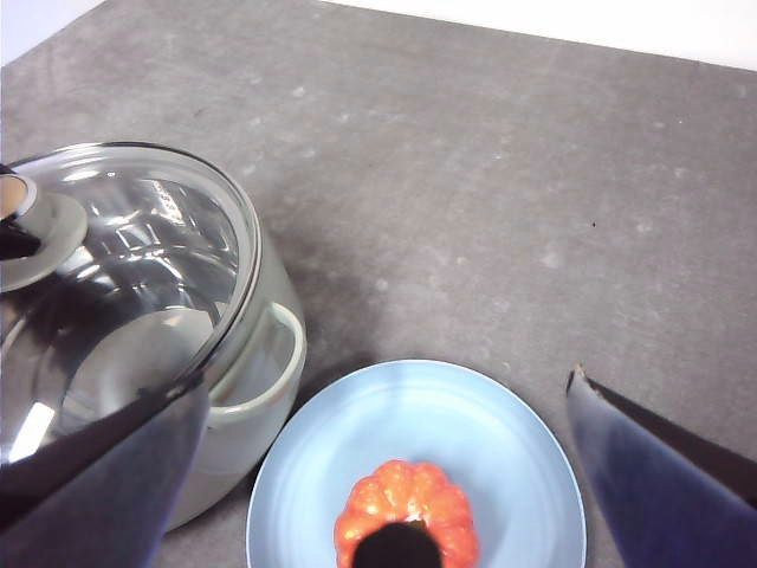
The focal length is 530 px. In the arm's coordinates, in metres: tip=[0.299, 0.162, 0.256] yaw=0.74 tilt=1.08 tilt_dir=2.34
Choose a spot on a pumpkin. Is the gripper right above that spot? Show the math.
Pumpkin: pixel (402, 503)
Going straight down, the gripper lands: below the picture
Gap right in the picture ≈ 0.001 m
Gap up in the picture ≈ 0.030 m
Picture right, in the arm's axes = (cos(yaw), sin(yaw)) = (cos(0.74), sin(0.74)) = (0.738, 0.674)
Picture up, in the arm's axes = (-sin(yaw), cos(yaw)) = (-0.674, 0.738)
Move = gap right × picture right + gap up × picture up = 0.001 × (0.738, 0.674) + 0.030 × (-0.674, 0.738) = (-0.019, 0.023) m
Target = tip + move = (0.299, 0.162) + (-0.019, 0.023) = (0.280, 0.185) m
Length of the move = √((-0.019)² + 0.023²) = 0.030 m
Lined up (within 0.02 m)? 0.030 ≥ 0.02, so no
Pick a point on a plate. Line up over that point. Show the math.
Plate: pixel (509, 462)
Going straight down, the gripper lands: below the picture
Gap right in the picture ≈ 0.070 m
Gap up in the picture ≈ 0.072 m
Picture right, in the arm's axes = (cos(yaw), sin(yaw)) = (cos(0.74), sin(0.74)) = (0.738, 0.674)
Picture up, in the arm's axes = (-sin(yaw), cos(yaw)) = (-0.674, 0.738)
Move = gap right × picture right + gap up × picture up = 0.070 × (0.738, 0.674) + 0.072 × (-0.674, 0.738) = (0.003, 0.100) m
Target = tip + move = (0.299, 0.162) + (0.003, 0.100) = (0.302, 0.262) m
Length of the move = √(0.003² + 0.100²) = 0.100 m
Already lined up (within 0.02 m)? 0.100 ≥ 0.02, so no
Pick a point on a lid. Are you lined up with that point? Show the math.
Lid: pixel (130, 260)
Going straight down, the gripper lands: below the picture
Gap right in the picture ≈ -0.206 m
Gap up in the picture ≈ 0.212 m
Picture right, in the arm's axes = (cos(yaw), sin(yaw)) = (cos(0.74), sin(0.74)) = (0.738, 0.674)
Picture up, in the arm's axes = (-sin(yaw), cos(yaw)) = (-0.674, 0.738)
Move = gap right × picture right + gap up × picture up = -0.206 × (0.738, 0.674) + 0.212 × (-0.674, 0.738) = (-0.295, 0.018) m
Target = tip + move = (0.299, 0.162) + (-0.295, 0.018) = (0.004, 0.180) m
Length of the move = √((-0.295)² + 0.018²) = 0.296 m
Lined up (within 0.02 m)? 0.296 ≥ 0.02, so no
